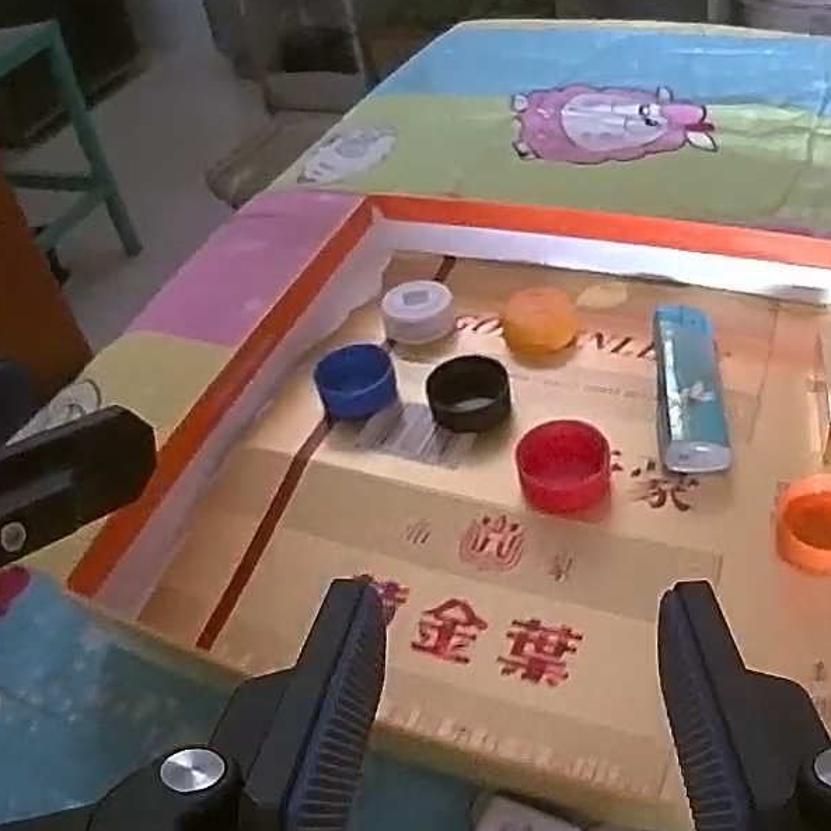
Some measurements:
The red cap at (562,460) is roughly 3.1 cm across.
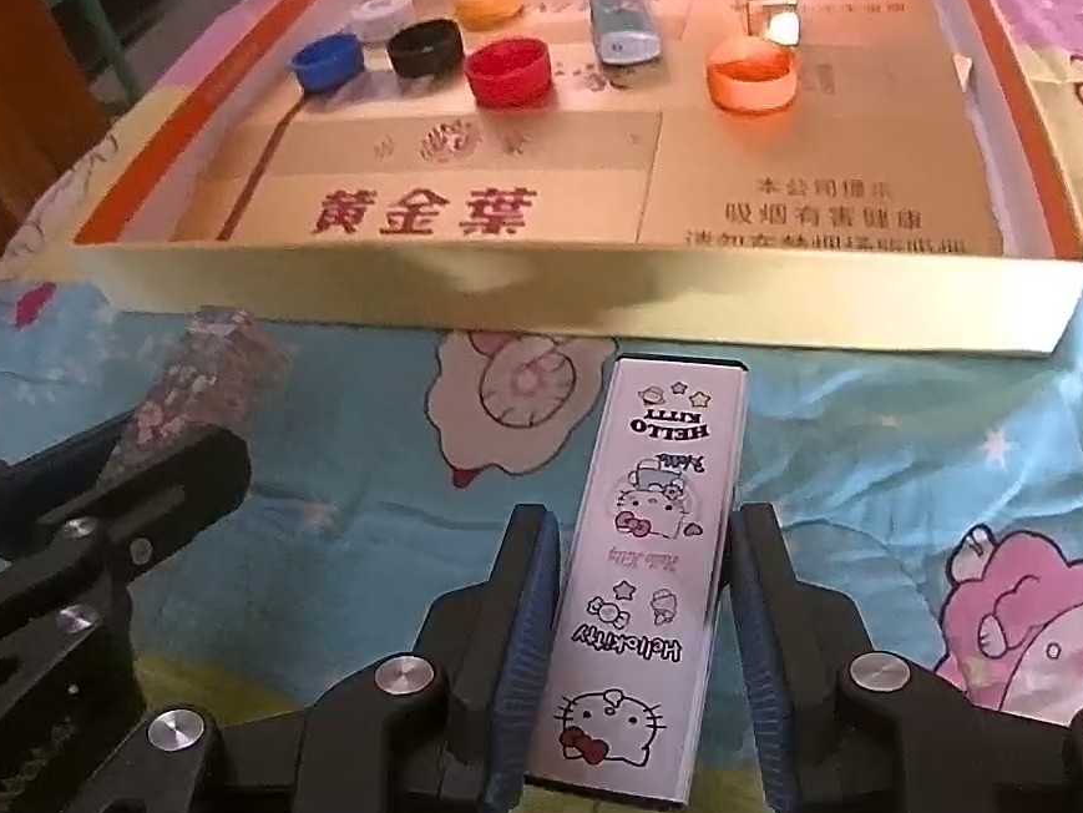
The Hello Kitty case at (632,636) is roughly 2.3 cm across.
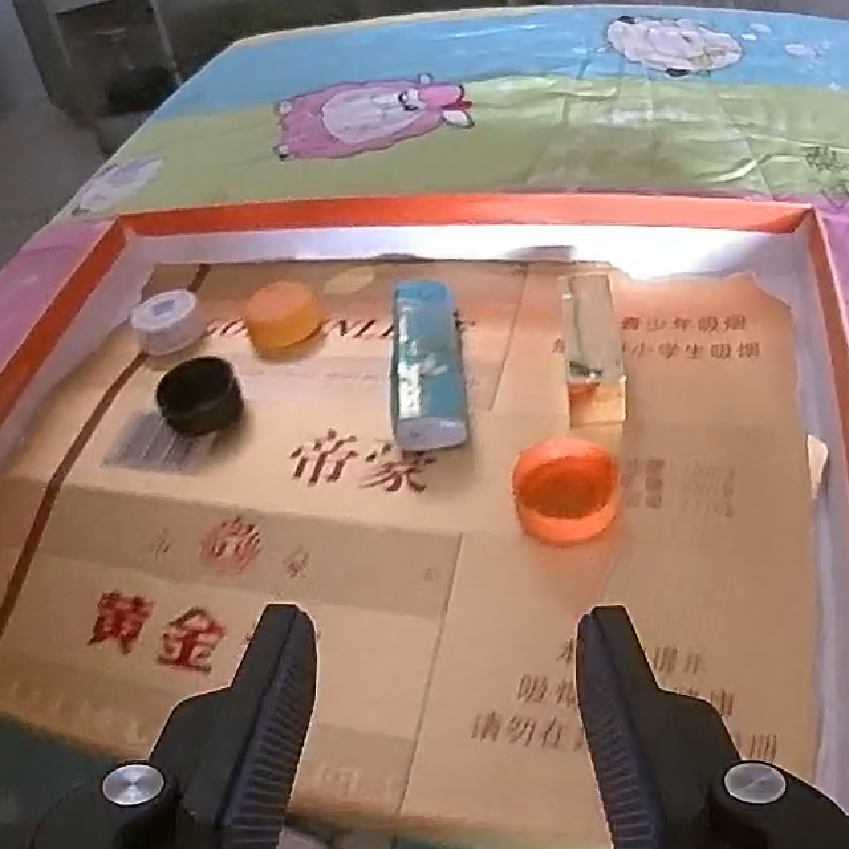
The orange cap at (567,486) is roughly 3.0 cm across.
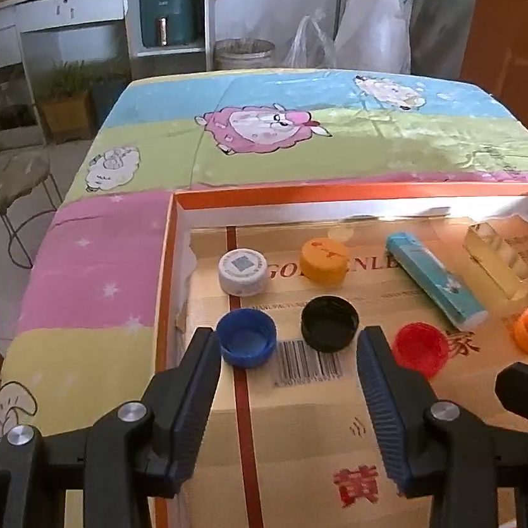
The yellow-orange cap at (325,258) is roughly 2.9 cm across.
